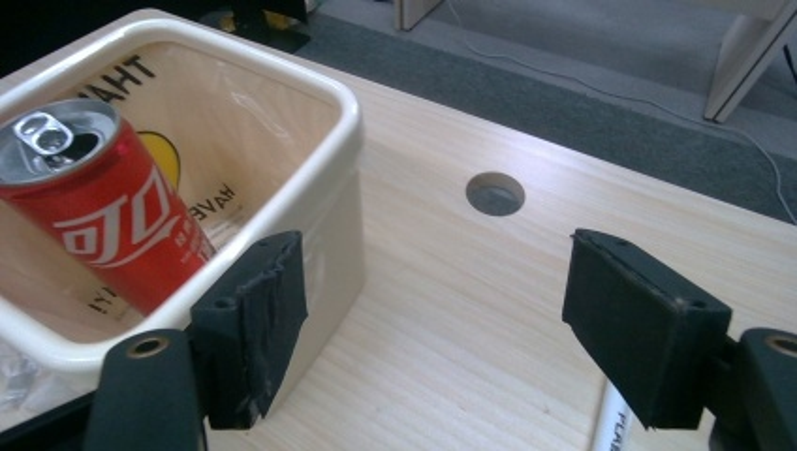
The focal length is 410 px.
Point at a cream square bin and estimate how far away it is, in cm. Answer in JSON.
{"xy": [281, 113], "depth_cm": 23.1}
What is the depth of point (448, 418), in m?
0.245
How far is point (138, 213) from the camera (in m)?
0.187
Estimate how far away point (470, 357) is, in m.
0.266
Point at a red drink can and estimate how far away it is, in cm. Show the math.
Location: (83, 183)
Edge pixels: (57, 239), (146, 150)
Span in pixels = √((146 - 57)² + (239 - 150)²) = 126 px
Physical span ≈ 5.3 cm
Distance from the camera = focal length × physical span / span in pixels = 410 × 5.3 / 126 = 17.2 cm
